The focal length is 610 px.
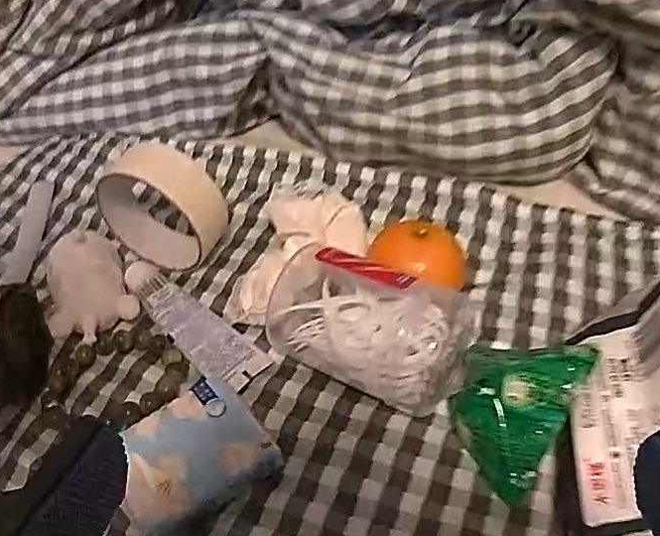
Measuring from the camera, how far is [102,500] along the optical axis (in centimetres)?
9.7

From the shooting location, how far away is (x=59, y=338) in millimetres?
327

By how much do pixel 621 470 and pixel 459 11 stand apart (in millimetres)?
313

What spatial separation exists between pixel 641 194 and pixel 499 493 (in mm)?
245

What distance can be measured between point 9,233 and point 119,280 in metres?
0.131

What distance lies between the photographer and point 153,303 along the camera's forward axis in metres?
0.347

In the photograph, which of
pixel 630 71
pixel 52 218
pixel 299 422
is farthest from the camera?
pixel 52 218

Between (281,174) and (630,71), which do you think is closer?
(630,71)

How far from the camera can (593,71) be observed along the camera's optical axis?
1.186 ft

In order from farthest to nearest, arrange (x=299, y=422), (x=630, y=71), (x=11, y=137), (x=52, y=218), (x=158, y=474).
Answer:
(x=11, y=137), (x=52, y=218), (x=630, y=71), (x=299, y=422), (x=158, y=474)

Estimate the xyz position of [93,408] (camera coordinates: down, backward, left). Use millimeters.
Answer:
(74, -302, 125)

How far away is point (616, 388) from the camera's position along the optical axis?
0.847 feet

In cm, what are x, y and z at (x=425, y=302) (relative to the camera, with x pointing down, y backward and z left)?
(1.6, -28.0, -4.4)

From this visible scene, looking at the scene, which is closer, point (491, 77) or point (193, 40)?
point (491, 77)

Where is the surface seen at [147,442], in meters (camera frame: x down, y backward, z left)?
(0.078, -0.261, 0.083)

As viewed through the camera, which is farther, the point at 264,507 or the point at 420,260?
the point at 420,260

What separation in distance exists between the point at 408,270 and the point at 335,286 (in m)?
0.050

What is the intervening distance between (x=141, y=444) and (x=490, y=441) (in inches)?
6.12

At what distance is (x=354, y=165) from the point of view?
1.420 feet

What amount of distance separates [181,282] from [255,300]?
0.071 meters

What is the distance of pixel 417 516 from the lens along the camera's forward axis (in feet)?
0.822

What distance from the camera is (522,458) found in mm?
249

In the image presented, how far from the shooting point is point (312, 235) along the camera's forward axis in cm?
33.6
